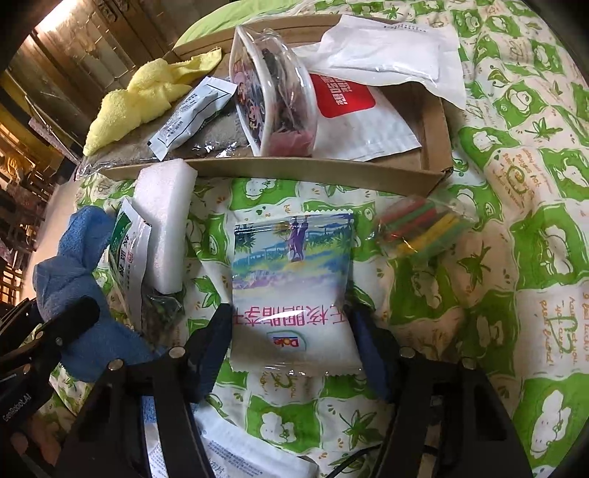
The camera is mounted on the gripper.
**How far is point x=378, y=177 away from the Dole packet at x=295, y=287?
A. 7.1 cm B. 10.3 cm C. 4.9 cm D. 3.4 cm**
A

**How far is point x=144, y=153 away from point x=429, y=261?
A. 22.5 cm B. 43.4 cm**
A

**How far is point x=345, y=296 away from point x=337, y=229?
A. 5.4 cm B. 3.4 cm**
B

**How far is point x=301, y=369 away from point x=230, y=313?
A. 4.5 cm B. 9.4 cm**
A

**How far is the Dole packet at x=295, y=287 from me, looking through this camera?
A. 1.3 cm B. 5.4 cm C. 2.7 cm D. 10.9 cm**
D

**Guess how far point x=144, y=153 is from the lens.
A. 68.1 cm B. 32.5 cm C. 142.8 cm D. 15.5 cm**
D

